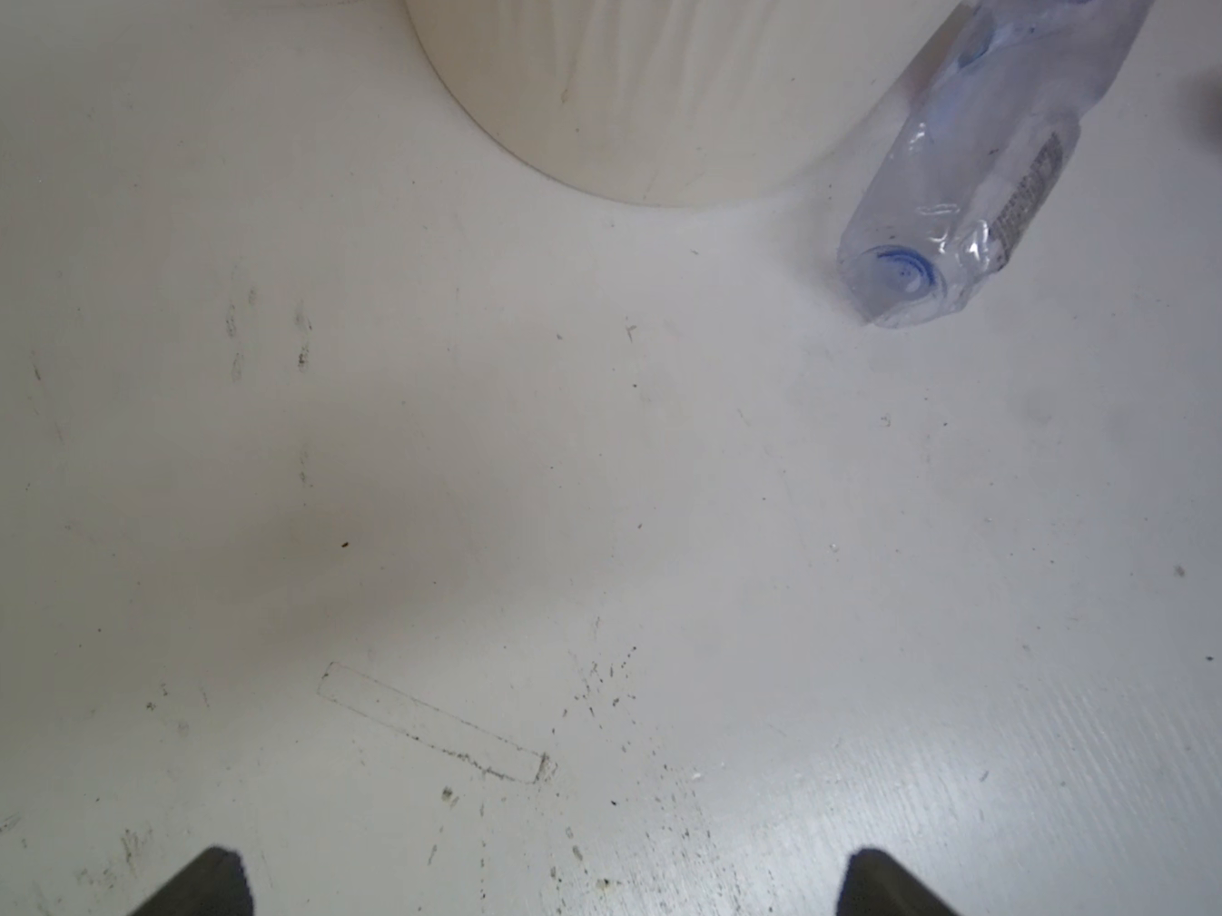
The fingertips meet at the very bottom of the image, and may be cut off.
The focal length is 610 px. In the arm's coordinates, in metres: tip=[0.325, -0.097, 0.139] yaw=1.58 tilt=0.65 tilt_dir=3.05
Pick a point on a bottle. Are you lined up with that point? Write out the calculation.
Bottle: at (980, 151)
Where the gripper would land if lowered vertically: (521, 754)
Gap right in the image: about 0.153 m
Gap up in the image: about 0.188 m
Image right, in the arm's axes = (cos(yaw), sin(yaw)) = (cos(1.58), sin(1.58)) = (-0.009, 1.000)
Image up, in the arm's axes = (-sin(yaw), cos(yaw)) = (-1.000, -0.009)
Move = gap right * image right + gap up * image up = 0.153 * (-0.009, 1.000) + 0.188 * (-1.000, -0.009) = (-0.189, 0.151) m
New position = tip + move = (0.325, -0.097) + (-0.189, 0.151) = (0.136, 0.054) m
Distance to move = sqrt((-0.189)^2 + 0.151^2) = 0.242 m
Lined up (within 0.02 m)? 0.242 >= 0.02, so no
